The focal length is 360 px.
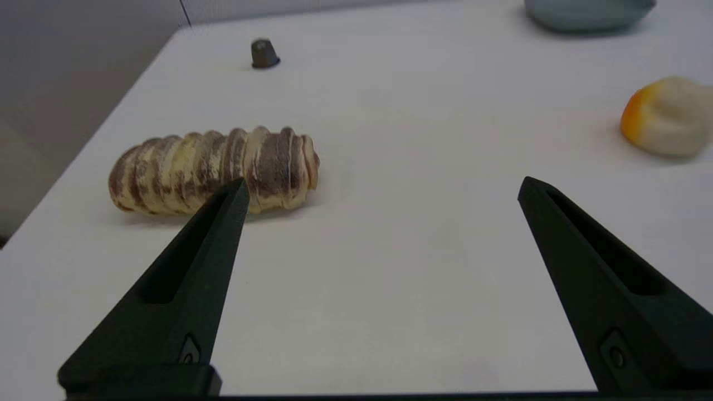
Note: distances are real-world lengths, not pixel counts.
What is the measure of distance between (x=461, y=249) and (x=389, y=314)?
0.063 metres

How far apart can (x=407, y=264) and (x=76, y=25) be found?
65.0 cm

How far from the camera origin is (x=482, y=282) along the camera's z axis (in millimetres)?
208

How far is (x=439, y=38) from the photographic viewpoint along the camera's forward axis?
0.444m

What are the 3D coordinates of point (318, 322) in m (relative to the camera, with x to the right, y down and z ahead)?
(-0.024, 0.065, 0.200)

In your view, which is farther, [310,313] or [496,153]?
[496,153]

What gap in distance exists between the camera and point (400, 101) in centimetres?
35.1

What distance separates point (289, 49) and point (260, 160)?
10.85 inches

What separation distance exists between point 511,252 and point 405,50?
29.9 centimetres

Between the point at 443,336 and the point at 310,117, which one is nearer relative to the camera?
the point at 443,336

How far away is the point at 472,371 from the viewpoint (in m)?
0.175

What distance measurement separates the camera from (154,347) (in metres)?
0.063

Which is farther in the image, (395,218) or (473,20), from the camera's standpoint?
(473,20)

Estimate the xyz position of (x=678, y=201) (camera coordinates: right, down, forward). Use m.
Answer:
(0.212, -0.003, 0.238)

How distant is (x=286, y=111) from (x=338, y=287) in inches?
8.21

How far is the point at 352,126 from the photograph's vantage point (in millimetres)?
327

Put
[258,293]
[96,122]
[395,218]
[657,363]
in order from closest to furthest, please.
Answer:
[657,363], [258,293], [395,218], [96,122]

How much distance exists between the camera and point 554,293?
0.654 ft

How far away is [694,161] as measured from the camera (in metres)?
0.261

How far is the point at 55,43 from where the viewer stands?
1.856 feet

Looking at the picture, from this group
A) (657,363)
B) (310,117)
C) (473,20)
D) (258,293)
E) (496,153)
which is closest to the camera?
(657,363)

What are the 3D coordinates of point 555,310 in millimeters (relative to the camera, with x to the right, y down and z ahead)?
(105, 57, 193)

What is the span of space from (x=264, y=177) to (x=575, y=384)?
0.207m
